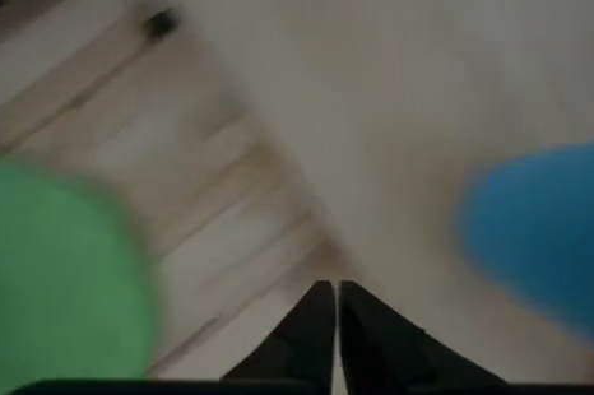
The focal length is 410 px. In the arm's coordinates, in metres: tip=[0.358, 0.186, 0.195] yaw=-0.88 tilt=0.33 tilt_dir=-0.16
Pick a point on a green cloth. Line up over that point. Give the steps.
Green cloth: pixel (24, 297)
Spot straight below the gripper: (249, 224)
Gap right in the image ≈ -0.149 m
Gap up in the image ≈ -0.043 m
Image right, in the arm's axes = (cos(yaw), sin(yaw)) = (cos(-0.88), sin(-0.88)) = (0.637, -0.771)
Image up, in the arm's axes = (-sin(yaw), cos(yaw)) = (0.771, 0.637)
Move = gap right × image right + gap up × image up = -0.149 × (0.637, -0.771) + (-0.043) × (0.771, 0.637) = (-0.128, 0.087) m
Goal = tip + move = (0.358, 0.186) + (-0.128, 0.087) = (0.230, 0.273) m
Length of the move = √((-0.128)² + 0.087²) = 0.155 m
Lined up already (within 0.02 m)? 0.155 ≥ 0.02, so no
